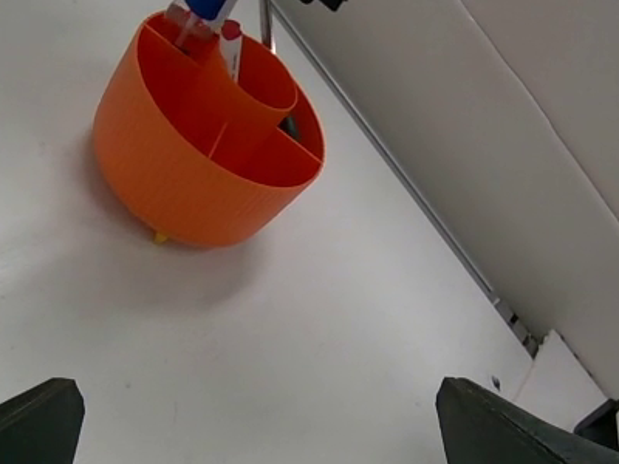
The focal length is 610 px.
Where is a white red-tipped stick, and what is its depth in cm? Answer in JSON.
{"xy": [232, 40], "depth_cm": 37.5}
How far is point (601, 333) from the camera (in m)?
0.711
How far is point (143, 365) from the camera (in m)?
0.378
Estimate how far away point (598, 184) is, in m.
0.642
